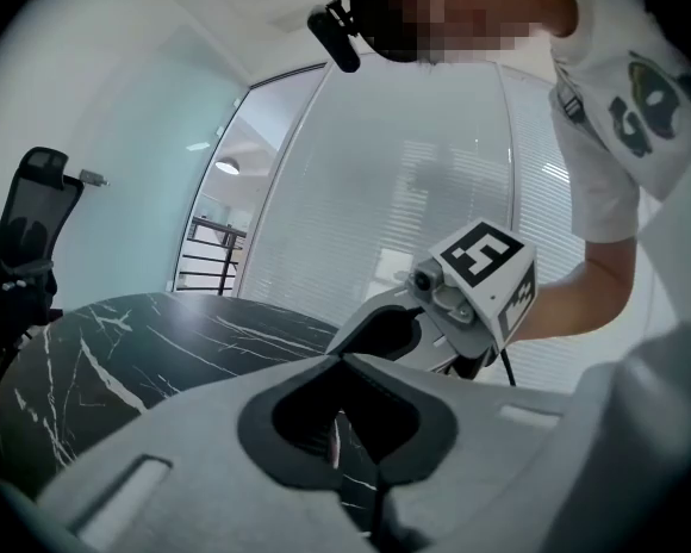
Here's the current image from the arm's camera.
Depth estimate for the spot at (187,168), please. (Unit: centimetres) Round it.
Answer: Close to 107 cm.
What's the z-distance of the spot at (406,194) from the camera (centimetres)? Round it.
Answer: Roughly 66 cm from the viewpoint.
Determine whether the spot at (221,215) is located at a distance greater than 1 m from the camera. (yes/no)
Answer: Yes.
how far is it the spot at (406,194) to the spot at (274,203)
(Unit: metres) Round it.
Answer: My estimate is 0.65 m.
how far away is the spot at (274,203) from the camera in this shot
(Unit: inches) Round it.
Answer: I'd say 34 in.
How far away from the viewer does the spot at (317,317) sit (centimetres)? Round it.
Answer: Somewhere near 75 cm.
